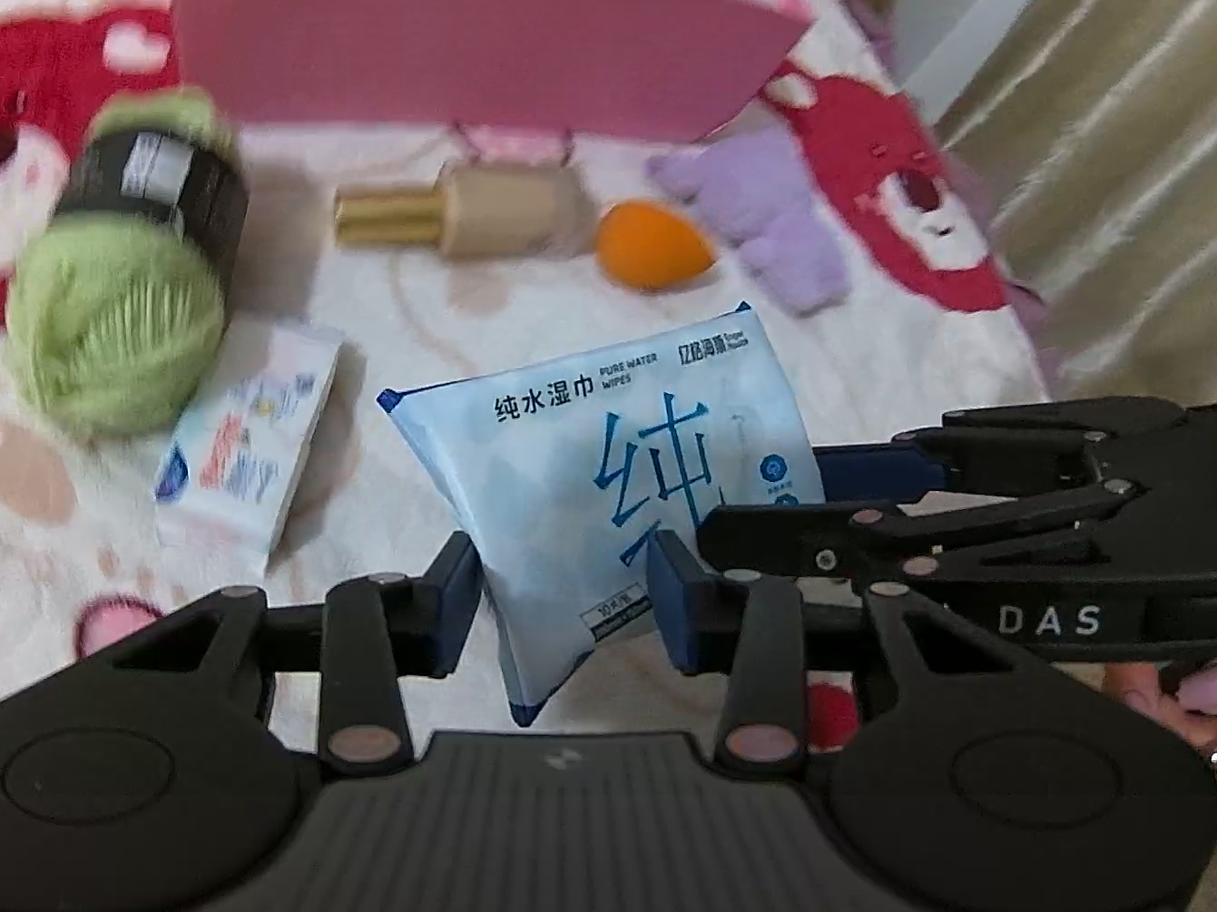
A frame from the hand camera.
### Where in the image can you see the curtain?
(x=1097, y=57)

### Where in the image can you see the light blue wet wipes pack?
(x=598, y=447)

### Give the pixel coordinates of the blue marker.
I'd need a view that shows the blue marker, and this one doesn't.

